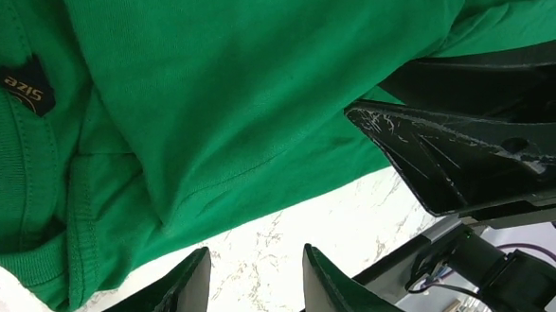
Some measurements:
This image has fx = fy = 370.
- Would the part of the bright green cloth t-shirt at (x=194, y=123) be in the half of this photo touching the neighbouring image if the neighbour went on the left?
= yes
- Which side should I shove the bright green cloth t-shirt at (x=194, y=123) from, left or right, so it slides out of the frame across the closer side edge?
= right
